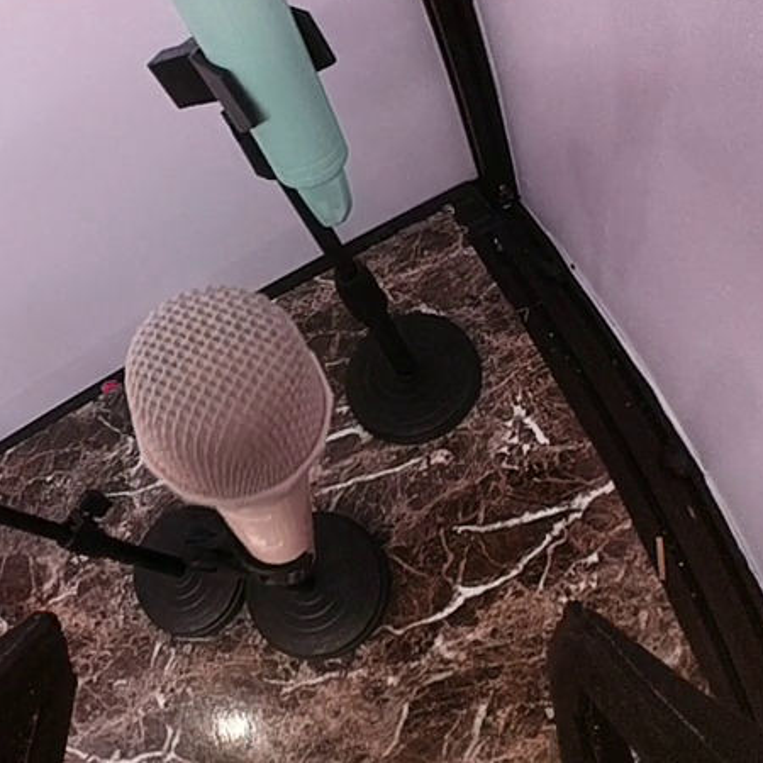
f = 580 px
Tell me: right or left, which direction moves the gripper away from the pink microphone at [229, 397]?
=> right
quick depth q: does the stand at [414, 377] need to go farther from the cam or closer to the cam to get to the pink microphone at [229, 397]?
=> closer
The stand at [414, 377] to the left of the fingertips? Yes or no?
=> no
